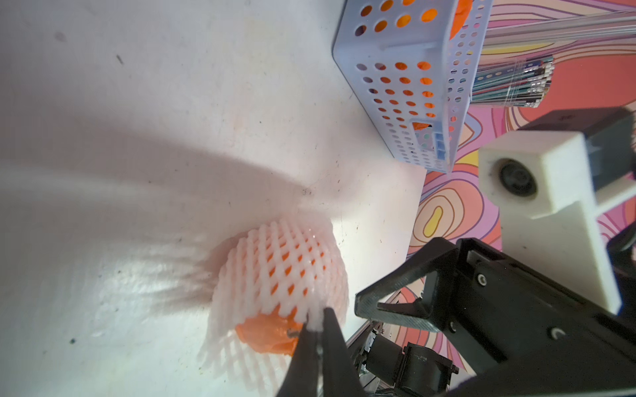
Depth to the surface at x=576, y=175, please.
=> 9.5 centimetres
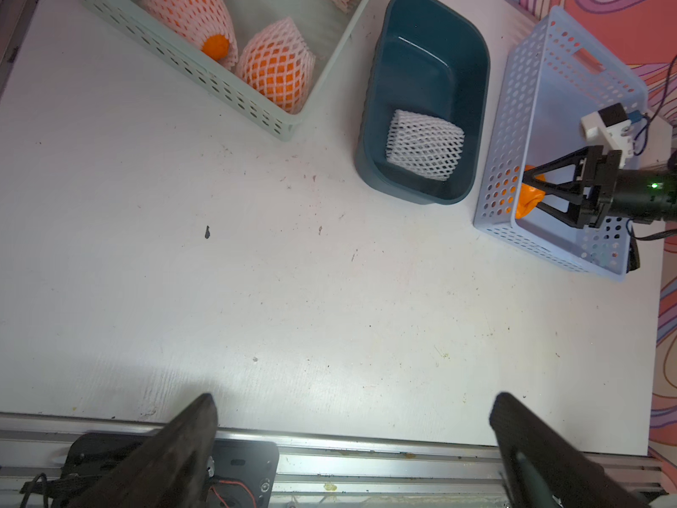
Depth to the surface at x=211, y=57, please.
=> 28.4 centimetres
